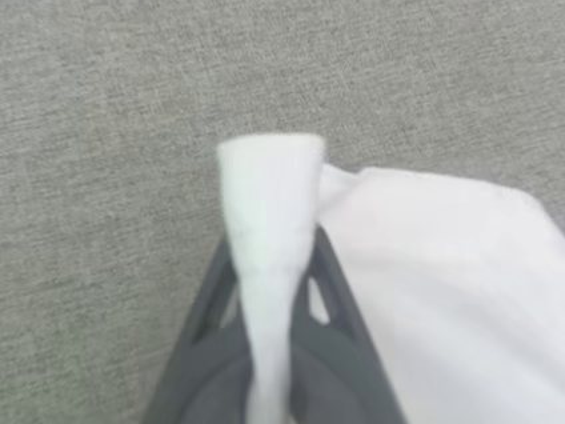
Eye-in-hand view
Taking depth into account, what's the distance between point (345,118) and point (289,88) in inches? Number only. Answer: 0.7
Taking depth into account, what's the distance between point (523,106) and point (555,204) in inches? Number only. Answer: 1.3
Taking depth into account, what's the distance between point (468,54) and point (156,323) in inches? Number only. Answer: 4.8
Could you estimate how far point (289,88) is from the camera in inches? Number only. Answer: 7.3
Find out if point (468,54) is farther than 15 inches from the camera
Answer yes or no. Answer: No.
